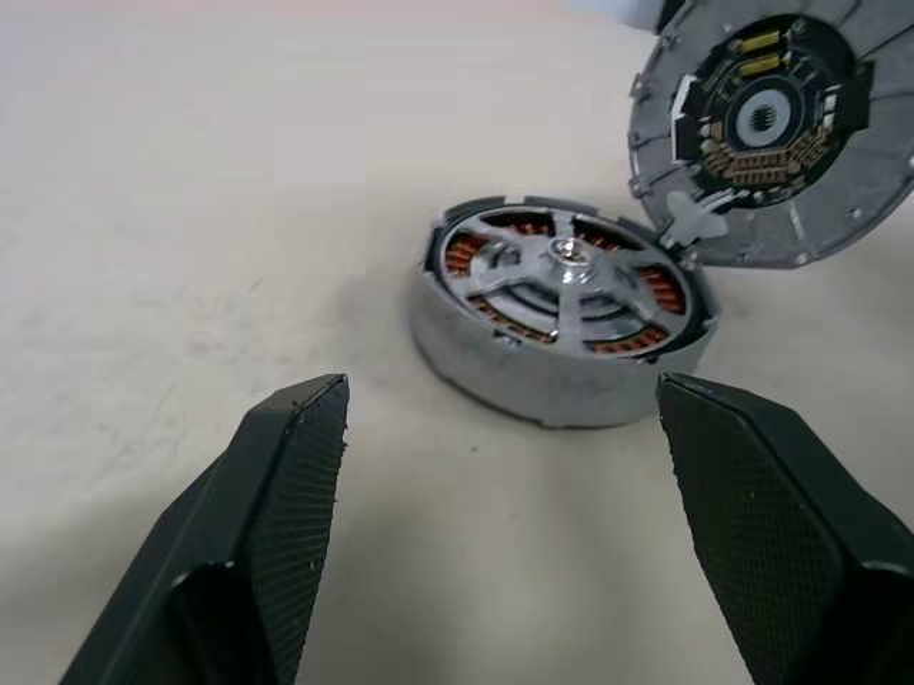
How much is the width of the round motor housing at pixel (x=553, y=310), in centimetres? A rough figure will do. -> 9 cm
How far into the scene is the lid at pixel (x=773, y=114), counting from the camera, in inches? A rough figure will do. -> 6 in
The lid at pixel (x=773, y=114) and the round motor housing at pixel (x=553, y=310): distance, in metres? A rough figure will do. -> 0.09 m
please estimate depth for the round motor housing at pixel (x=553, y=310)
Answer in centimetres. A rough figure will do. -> 17 cm
